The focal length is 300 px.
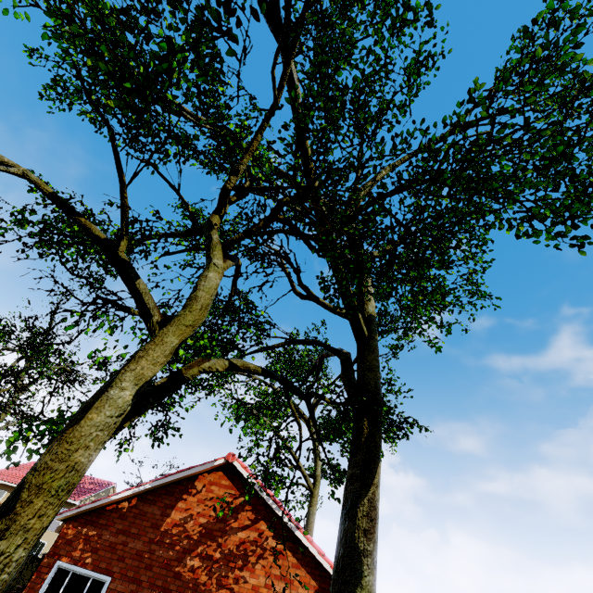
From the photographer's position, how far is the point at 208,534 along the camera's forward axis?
1012cm

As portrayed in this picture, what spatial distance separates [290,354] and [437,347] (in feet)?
74.3

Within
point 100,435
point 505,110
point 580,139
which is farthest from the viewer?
point 580,139

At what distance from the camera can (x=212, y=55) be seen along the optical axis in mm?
6582

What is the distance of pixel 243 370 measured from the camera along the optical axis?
16.2ft

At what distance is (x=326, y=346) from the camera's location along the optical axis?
10.7m

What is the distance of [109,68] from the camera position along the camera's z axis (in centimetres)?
339

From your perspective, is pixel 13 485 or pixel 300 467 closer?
pixel 300 467

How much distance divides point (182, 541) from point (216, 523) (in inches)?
45.9

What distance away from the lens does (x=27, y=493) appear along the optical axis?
7.51 ft

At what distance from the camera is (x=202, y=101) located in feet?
23.9

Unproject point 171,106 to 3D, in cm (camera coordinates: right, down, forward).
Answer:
(-139, -213, 331)

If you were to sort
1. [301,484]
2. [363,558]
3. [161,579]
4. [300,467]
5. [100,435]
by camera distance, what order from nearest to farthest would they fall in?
[100,435] < [363,558] < [161,579] < [300,467] < [301,484]

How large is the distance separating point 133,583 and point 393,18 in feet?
65.4

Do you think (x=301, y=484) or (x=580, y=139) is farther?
(x=301, y=484)

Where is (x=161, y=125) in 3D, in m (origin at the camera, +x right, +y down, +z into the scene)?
(-3.44, -4.36, 7.56)

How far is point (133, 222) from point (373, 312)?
24.9 ft

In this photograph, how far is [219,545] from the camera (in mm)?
9898

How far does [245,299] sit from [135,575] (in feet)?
31.1

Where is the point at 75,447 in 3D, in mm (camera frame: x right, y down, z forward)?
(-1908, 1308, 2561)

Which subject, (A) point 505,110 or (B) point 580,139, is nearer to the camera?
(A) point 505,110

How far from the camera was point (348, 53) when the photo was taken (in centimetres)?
1102

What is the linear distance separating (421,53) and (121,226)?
13966mm
